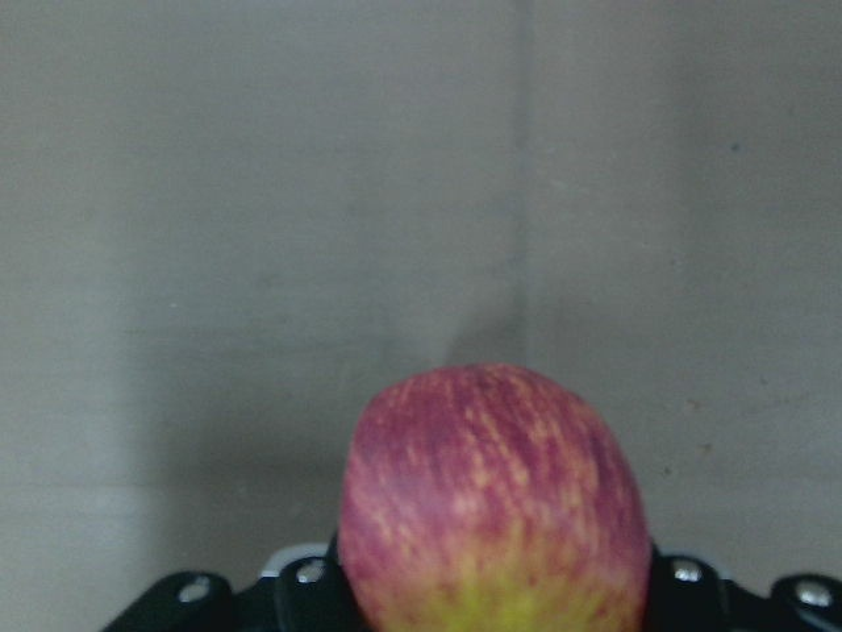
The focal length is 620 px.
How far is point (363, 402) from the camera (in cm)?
18.5
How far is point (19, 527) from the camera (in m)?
0.19
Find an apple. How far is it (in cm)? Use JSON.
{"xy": [492, 512], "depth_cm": 10.4}
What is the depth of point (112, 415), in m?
0.19
